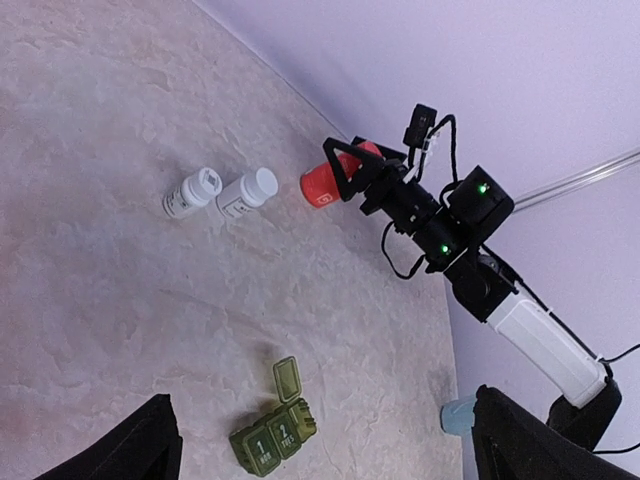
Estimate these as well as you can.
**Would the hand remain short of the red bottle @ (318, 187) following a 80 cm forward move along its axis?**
No.

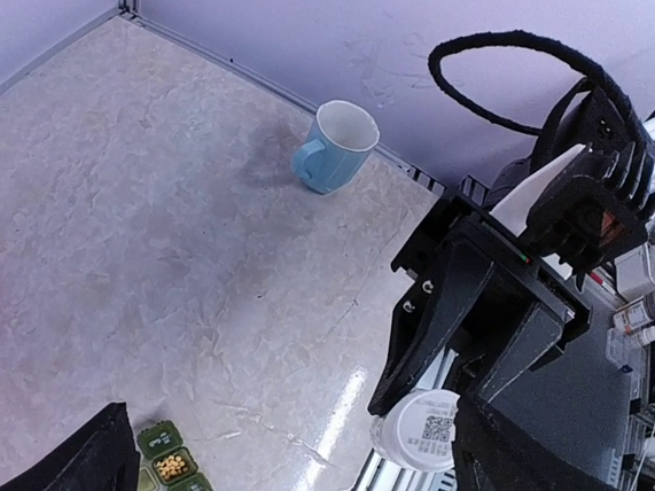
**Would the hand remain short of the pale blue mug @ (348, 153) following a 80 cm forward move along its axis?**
No.

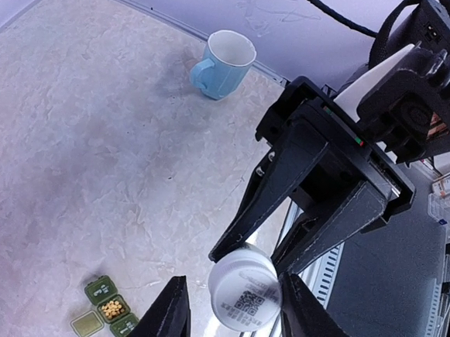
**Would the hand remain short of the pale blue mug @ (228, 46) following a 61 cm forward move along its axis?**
No.

